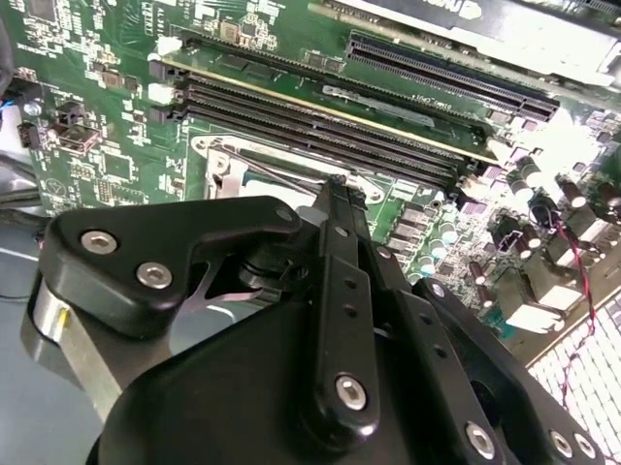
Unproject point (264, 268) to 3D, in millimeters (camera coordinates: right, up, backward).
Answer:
(-12, -11, -107)

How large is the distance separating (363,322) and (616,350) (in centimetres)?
16.0

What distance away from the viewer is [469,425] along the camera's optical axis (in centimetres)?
6.5

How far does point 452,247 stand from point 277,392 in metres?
0.178

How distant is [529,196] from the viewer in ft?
0.605

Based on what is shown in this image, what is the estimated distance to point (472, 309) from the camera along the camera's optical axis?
0.248 meters

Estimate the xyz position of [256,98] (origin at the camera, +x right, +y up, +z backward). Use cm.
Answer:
(-2.4, 6.1, -17.6)

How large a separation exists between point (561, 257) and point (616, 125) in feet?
0.217

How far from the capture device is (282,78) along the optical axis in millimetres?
154

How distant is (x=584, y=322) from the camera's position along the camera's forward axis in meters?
0.192

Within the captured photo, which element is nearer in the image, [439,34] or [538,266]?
[439,34]

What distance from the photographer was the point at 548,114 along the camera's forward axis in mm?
157

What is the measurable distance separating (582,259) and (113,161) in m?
0.253

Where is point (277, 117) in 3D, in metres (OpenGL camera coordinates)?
(-0.014, 0.052, -0.178)

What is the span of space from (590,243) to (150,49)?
23.0cm

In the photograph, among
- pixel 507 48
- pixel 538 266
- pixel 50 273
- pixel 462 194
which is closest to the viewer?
pixel 50 273

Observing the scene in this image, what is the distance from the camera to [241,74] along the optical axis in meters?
0.146

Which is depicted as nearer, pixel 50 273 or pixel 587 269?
pixel 50 273

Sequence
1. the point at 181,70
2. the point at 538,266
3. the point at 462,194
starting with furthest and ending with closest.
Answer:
1. the point at 538,266
2. the point at 462,194
3. the point at 181,70

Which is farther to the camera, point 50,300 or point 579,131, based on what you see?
point 579,131

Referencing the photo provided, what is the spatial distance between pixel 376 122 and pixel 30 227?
0.858 feet

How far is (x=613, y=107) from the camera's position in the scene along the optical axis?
0.094 metres

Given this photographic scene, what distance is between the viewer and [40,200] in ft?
0.816
